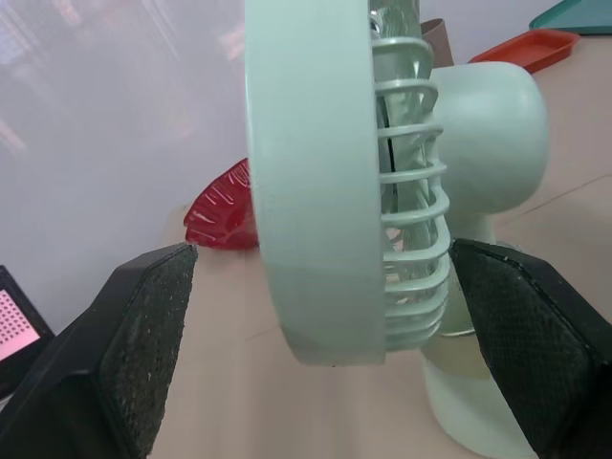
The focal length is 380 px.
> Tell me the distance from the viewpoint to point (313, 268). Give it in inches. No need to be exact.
Approximately 3 in.
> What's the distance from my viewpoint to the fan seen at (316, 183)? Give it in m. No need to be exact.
Roughly 0.07 m from the viewpoint.
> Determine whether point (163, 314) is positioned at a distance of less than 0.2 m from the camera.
yes
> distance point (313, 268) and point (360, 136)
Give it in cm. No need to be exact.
It comes to 3 cm.
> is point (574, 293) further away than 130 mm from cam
no
